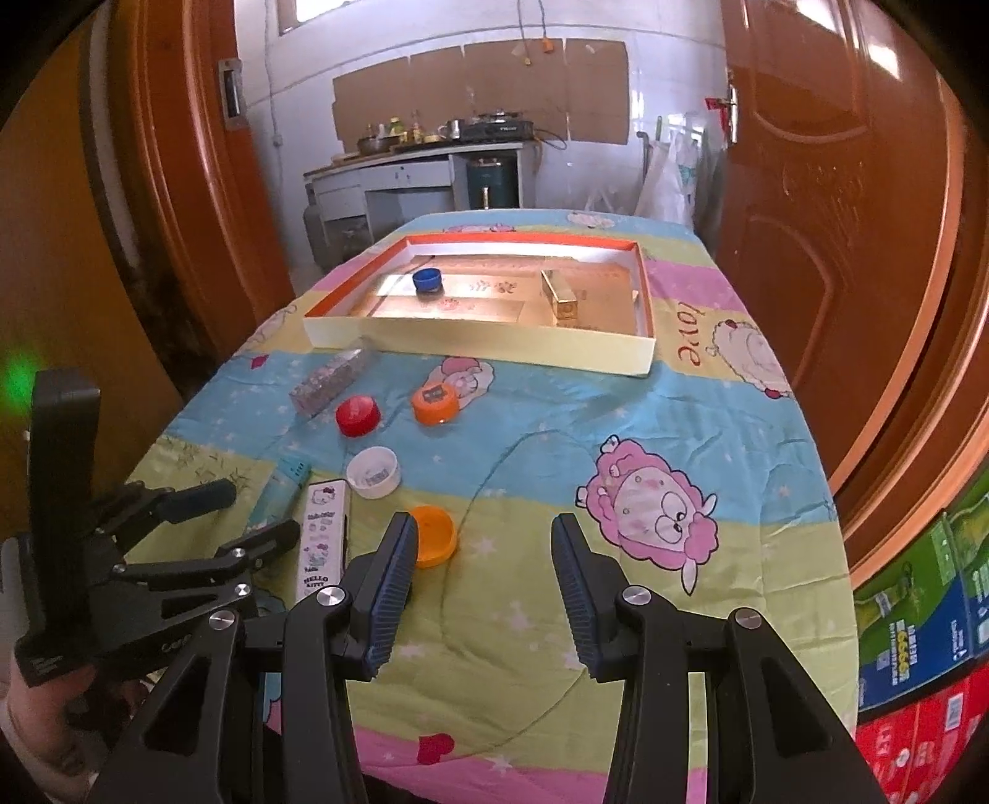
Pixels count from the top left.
Q: If a photographer sorted just the orange cap near column 434, row 403 and the blue bottle cap near column 427, row 280 into near and far layers, would the blue bottle cap near column 427, row 280 go in the background or the foreground?
a. the background
b. the foreground
A: a. the background
Q: Gust hitting the pastel sheep-print cloth near column 688, row 473 on its outward-facing side: would it move right or left in the photo?
a. right
b. left
A: b. left
Q: If both were the same real size, which would look bigger in the photo: the blue bottle cap near column 427, row 280 or the orange cap near column 434, row 403?
a. the blue bottle cap
b. the orange cap
A: b. the orange cap
Q: Turn this picture through a full turn: is the pastel sheep-print cloth near column 688, row 473 then on the right or left of it?
a. left
b. right
A: b. right
Q: If you read the image row by row starting at the bottom edge, which of the orange cap near column 434, row 403 or the blue bottle cap near column 427, row 280 comes up first?
a. the orange cap
b. the blue bottle cap
A: a. the orange cap
